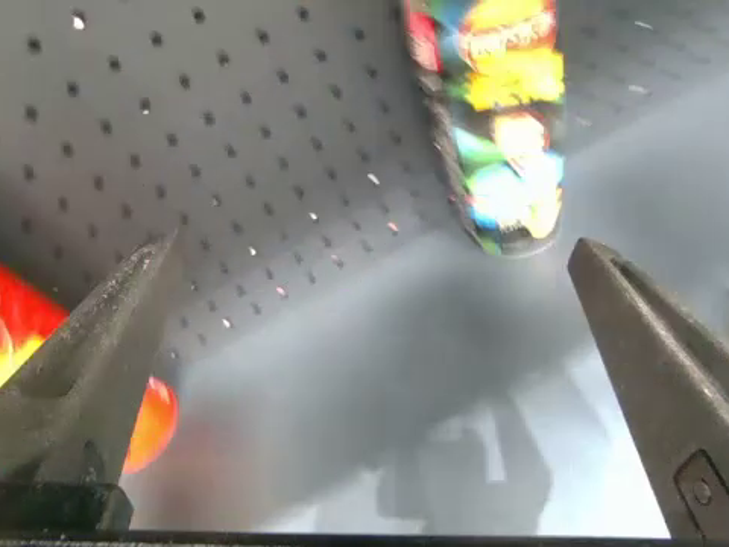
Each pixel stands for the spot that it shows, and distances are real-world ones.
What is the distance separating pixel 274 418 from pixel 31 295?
0.165 meters

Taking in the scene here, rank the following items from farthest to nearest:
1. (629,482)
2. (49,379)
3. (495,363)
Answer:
(495,363) > (629,482) > (49,379)

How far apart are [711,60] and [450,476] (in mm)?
380

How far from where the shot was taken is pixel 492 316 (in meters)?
0.332

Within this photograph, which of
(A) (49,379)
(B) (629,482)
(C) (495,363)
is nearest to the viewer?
(A) (49,379)

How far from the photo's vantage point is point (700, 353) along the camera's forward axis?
90 mm

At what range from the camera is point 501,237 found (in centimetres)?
34.8

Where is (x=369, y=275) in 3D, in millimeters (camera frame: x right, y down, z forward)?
(4, 2, 390)

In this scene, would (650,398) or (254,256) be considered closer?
(650,398)

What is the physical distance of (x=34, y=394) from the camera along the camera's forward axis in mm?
74

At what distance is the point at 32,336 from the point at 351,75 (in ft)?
0.773

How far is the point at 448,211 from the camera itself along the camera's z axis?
1.306ft

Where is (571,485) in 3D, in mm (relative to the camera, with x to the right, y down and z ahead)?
(105, 107, 254)

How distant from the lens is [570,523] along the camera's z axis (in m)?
0.244

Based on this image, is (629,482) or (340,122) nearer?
(629,482)

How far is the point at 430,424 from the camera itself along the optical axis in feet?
0.966

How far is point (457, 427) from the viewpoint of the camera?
28.8cm

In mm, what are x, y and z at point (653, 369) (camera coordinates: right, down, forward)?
(54, 18, 95)

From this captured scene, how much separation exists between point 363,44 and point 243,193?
118 mm

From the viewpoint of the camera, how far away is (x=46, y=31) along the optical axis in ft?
0.741

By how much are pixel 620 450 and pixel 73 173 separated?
0.330 m

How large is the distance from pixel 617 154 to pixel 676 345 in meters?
0.344

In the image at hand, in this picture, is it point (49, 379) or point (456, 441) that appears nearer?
point (49, 379)
